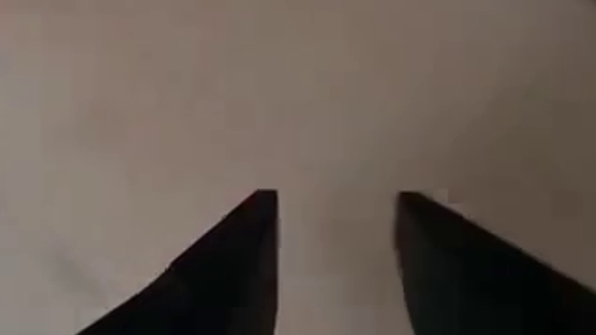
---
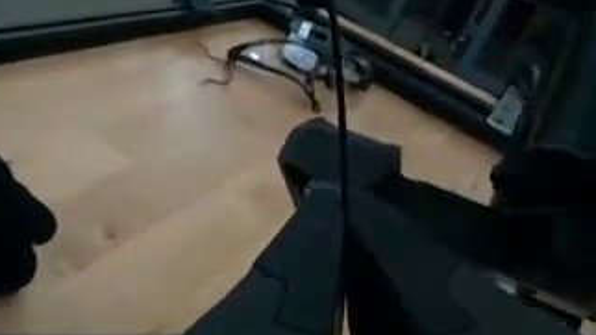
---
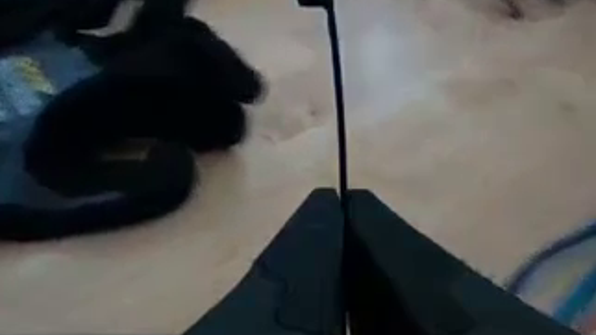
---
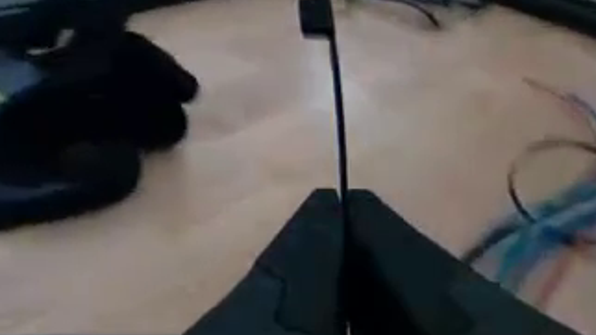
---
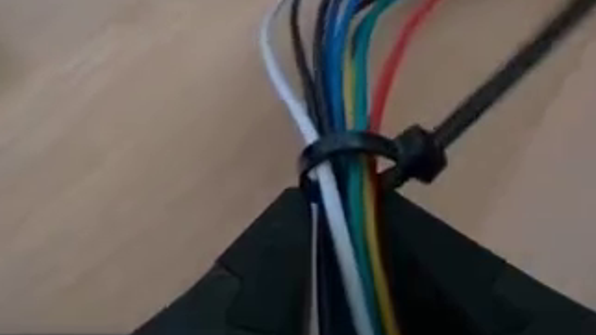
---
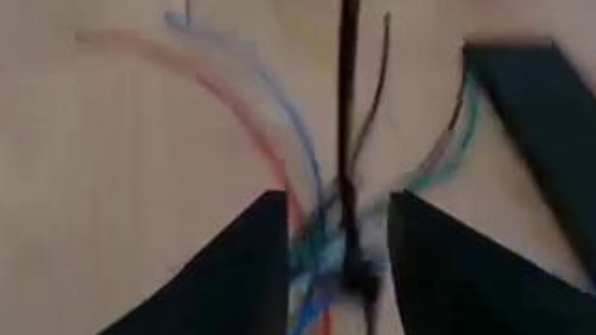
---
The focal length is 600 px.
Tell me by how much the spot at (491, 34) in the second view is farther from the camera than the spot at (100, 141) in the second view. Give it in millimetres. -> About 2310 millimeters.
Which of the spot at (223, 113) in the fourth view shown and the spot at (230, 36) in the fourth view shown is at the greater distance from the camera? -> The spot at (230, 36) in the fourth view shown.
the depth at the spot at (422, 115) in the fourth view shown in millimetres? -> About 391 millimeters.
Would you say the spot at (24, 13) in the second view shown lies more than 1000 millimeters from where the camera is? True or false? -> True.
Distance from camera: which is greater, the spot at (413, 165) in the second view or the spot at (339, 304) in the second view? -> The spot at (413, 165) in the second view.
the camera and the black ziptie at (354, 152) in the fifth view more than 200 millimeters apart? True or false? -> False.
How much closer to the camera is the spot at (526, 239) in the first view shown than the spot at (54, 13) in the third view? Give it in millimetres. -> 164 millimeters.
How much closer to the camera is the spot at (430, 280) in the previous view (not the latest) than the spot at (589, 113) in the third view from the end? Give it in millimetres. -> 362 millimeters.
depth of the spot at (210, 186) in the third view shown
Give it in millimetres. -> About 267 millimeters.
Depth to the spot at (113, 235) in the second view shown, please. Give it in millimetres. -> About 304 millimeters.
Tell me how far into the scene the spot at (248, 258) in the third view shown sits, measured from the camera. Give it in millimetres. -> About 238 millimeters.
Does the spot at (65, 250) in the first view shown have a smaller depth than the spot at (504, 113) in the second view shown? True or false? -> True.
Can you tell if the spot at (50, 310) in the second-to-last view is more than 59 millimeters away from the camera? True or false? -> True.
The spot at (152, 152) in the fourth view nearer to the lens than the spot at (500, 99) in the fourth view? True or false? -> True.
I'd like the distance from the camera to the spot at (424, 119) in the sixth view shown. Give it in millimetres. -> About 259 millimeters.
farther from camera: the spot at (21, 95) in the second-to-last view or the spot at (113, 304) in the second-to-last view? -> The spot at (21, 95) in the second-to-last view.
